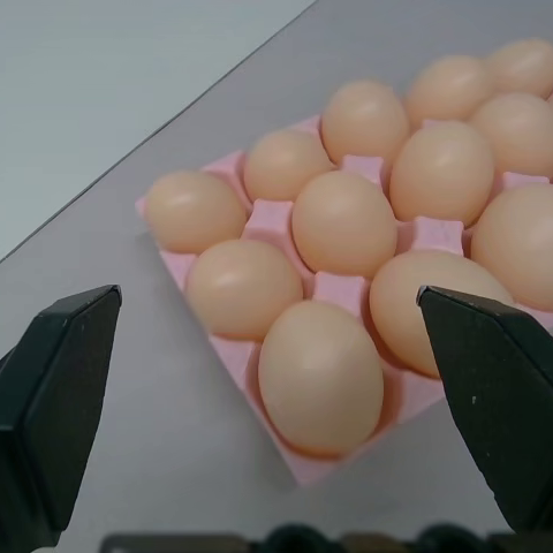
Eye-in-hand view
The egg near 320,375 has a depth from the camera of 12.6 cm.
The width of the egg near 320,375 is 3.6 cm.
